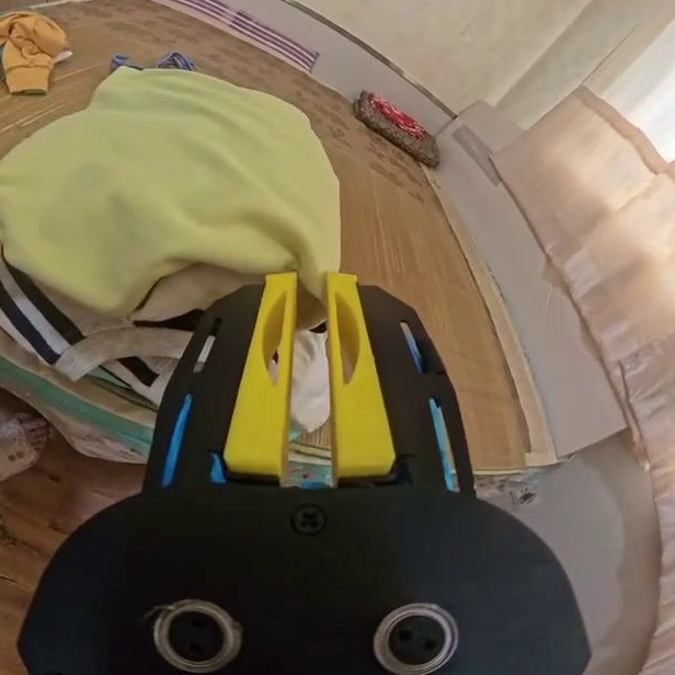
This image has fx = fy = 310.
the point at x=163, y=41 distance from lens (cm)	66.1
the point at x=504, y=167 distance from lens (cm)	122.1
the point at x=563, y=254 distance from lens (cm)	90.9
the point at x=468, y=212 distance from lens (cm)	134.0
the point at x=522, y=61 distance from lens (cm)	128.2
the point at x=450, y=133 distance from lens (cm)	163.8
